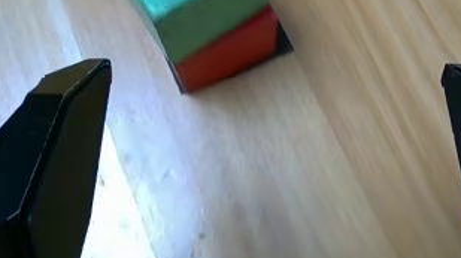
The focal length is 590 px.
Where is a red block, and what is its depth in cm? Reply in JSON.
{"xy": [246, 45], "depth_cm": 22.3}
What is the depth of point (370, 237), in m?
0.217
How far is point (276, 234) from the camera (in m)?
0.220
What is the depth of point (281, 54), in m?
0.247
